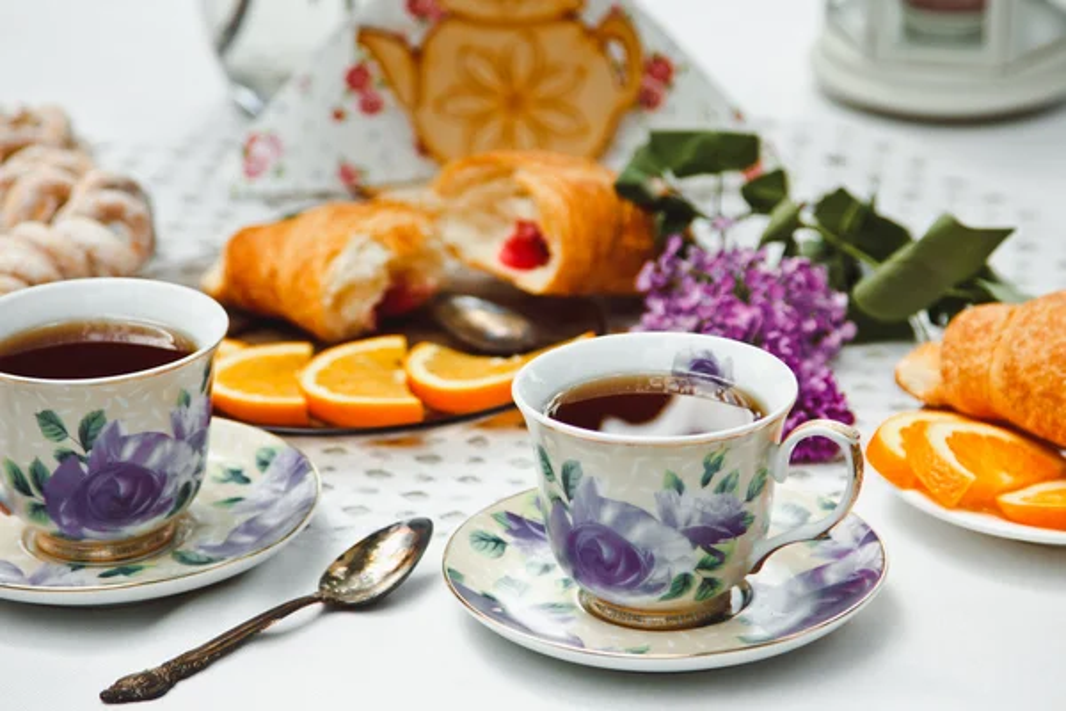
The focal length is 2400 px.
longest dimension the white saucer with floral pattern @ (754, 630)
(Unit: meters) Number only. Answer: 0.137
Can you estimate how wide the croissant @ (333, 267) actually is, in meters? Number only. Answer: 0.059
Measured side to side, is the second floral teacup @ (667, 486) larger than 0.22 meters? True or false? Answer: false
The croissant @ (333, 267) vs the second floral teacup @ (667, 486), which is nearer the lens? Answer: second floral teacup
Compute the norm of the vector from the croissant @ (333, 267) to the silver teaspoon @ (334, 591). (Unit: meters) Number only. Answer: 0.242
